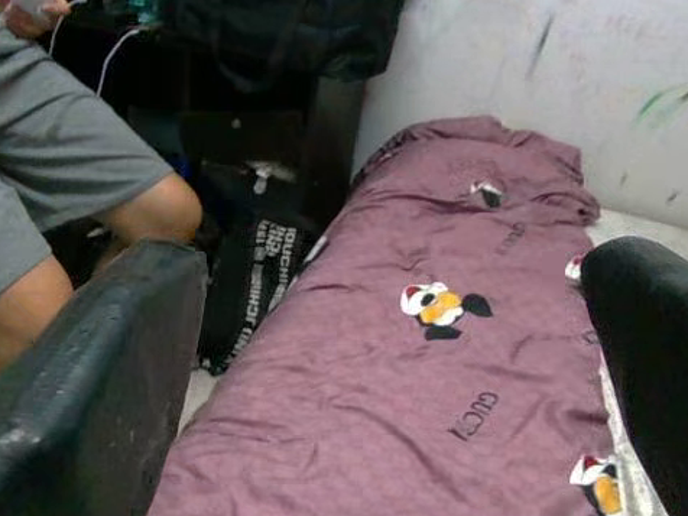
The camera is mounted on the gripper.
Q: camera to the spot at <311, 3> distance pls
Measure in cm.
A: Somewhere near 101.3cm.
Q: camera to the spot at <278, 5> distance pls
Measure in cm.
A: Somewhere near 102.8cm.
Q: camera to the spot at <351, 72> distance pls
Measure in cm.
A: Somewhere near 109.9cm.
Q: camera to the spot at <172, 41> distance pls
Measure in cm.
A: Somewhere near 114.1cm.
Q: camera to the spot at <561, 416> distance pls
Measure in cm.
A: Somewhere near 66.3cm.
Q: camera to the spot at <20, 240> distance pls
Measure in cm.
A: Somewhere near 67.7cm.
